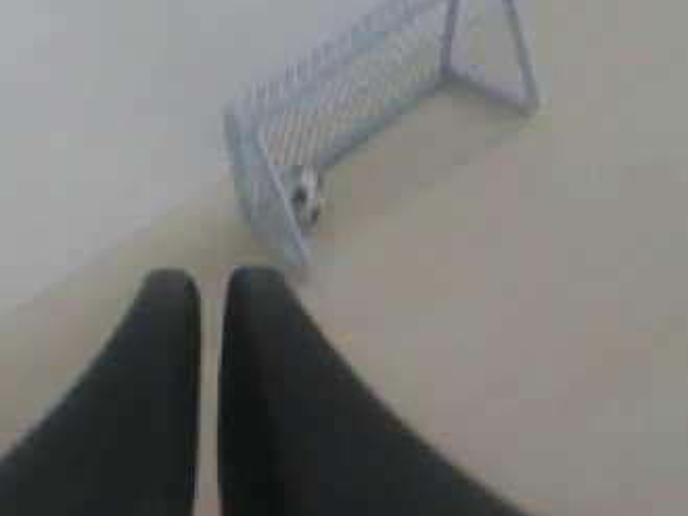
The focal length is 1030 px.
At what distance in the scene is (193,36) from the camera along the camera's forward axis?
2.272 feet

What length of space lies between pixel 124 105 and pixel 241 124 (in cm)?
13.7

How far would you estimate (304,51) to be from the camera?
747 millimetres

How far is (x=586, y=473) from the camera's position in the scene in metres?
0.518

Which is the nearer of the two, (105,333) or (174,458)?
(174,458)

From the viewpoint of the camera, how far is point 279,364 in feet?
0.306

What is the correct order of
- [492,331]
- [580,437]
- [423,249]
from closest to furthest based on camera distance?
[580,437] → [492,331] → [423,249]

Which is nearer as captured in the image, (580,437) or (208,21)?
(580,437)

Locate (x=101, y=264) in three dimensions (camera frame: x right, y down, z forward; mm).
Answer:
(-180, 6, 759)

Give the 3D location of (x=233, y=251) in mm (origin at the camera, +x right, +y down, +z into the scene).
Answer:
(-77, -4, 719)

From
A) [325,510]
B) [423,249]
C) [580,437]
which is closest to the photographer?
[325,510]

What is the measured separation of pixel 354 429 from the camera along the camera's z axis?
3.30 inches

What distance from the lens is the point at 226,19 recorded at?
0.699 metres

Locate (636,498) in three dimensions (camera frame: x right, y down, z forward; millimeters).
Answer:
(128, 104, 502)

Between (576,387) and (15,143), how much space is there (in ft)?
1.237

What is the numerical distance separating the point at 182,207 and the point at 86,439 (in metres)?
0.697

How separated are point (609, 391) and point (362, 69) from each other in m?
0.303

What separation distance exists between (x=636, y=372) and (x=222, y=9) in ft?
1.146

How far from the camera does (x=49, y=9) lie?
0.627m

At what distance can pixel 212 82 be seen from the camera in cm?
72.0

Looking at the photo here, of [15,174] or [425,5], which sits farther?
[15,174]

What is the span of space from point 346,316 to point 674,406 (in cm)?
19.3

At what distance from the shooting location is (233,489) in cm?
10.7
